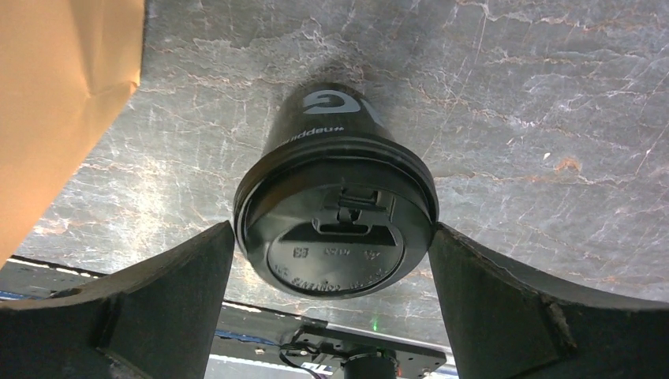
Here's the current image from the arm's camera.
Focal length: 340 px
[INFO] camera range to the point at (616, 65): 0.202 m.
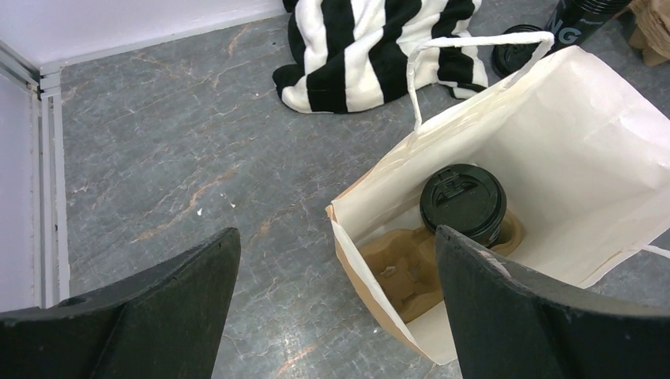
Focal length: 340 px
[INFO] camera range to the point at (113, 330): 0.065 m.
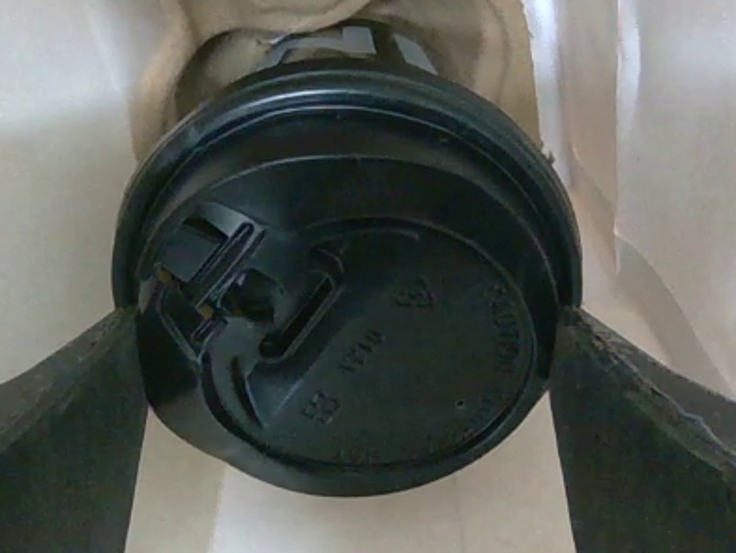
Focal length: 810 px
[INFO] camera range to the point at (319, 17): 0.189 m.
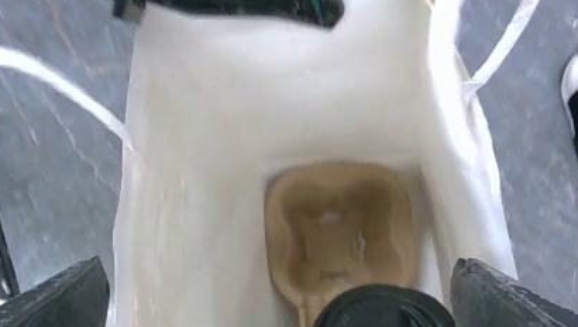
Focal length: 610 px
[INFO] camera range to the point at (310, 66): 0.335 m.
